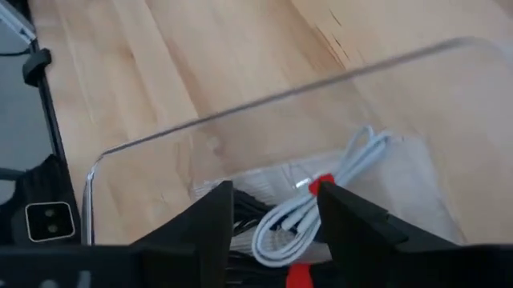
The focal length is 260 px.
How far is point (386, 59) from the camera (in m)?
0.210
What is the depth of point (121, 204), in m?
0.282
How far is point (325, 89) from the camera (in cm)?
22.4
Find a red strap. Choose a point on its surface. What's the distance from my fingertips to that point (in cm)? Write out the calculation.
Where the fingertips would meet: pixel (280, 190), depth ≈ 10.9 cm
Red strap: pixel (298, 277), depth ≈ 18.0 cm
Forward = object depth - fingertip depth = 18.0 - 10.9 = 7.1 cm
Right of the fingertips ≈ 2.0 cm
Down from the fingertips ≈ 7.3 cm
Distance = sqrt(forward^2 + right^2 + down^2) = sqrt(7.1^2 + 2.0^2 + 7.3^2) = 10.4 cm
